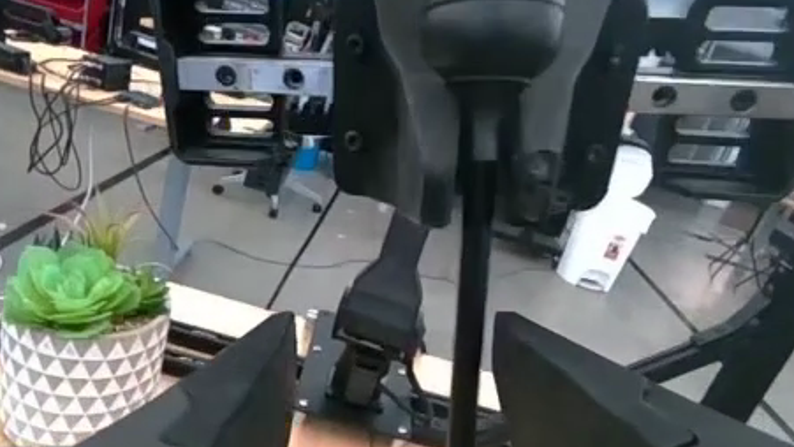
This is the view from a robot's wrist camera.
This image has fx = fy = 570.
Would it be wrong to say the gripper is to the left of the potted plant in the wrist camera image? Yes.
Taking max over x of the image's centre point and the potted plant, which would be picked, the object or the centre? The centre.
